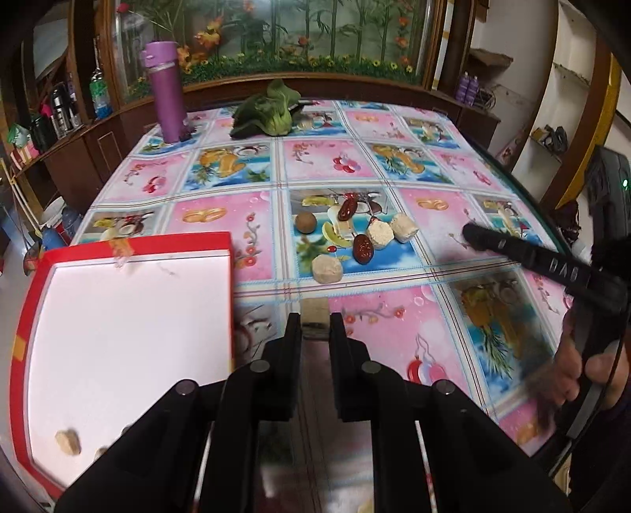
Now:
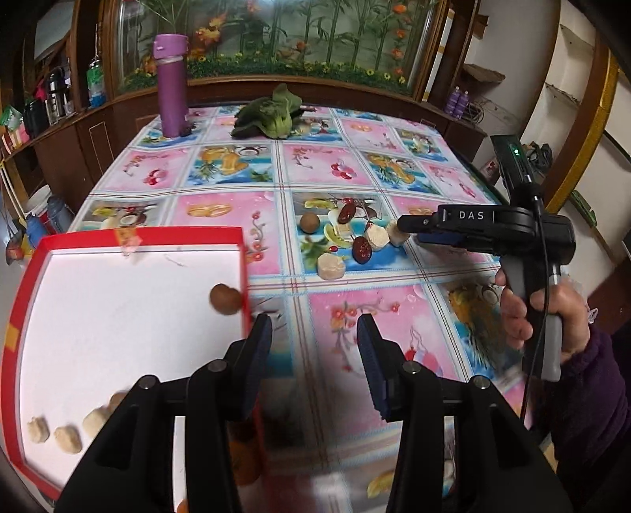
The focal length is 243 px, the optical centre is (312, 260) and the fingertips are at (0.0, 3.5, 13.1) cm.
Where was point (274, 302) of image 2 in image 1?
[264, 310]
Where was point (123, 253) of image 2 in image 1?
[119, 264]
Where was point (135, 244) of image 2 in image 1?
[128, 254]
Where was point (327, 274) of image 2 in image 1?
[323, 278]
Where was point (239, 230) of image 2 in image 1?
[227, 235]
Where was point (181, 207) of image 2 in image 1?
[177, 214]
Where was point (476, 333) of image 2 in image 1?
[492, 337]
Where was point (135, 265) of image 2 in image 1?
[130, 275]
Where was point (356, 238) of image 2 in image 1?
[357, 236]
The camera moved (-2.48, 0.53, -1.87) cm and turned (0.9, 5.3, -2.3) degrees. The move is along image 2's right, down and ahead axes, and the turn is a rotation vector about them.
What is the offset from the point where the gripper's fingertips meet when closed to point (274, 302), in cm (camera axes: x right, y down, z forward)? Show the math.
In image 1: (264, 310)
Lens distortion: small
Corrected for the turn = (264, 310) rotated by (-0.9, -5.3, 2.3) degrees = (238, 313)
Parallax in x = 238 - 274 = -36 px
Pixels from centre = 238 - 312 = -74 px
Depth = (focal length * move right - pixels from centre * move ahead) / parallax = (243 * (-2.48) - (-74) * (-1.87)) / (-36) = (-602.64 - 138.38) / (-36) = -741.02 / (-36) = 20.6 cm
Right of the camera = (x - centre x) * depth / focal length = (274 - 312) * 20.6 / 243 = -3.2 cm
Down from the camera = (y - centre y) * depth / focal length = (302 - 260) * 20.6 / 243 = 3.6 cm
From the fingertips = (right, down, depth) - fingertips = (-3.2, 3.6, 20.6) - (0.0, 3.5, 13.1) = (-3.2, 0.1, 7.5) cm
If I closed now, would that point be between the fingertips? no
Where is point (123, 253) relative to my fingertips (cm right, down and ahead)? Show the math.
In image 1: (119, 264)
Lens distortion: too large to triangulate
Depth by eye ~ 19.5 cm
Right of the camera ~ -19.6 cm
Down from the camera ~ -0.7 cm
From the fingertips = (right, down, depth) - fingertips = (-19.6, -0.7, 19.5) - (0.0, 3.5, 13.1) = (-19.6, -4.2, 6.4) cm
If I closed now, would that point be between the fingertips? no
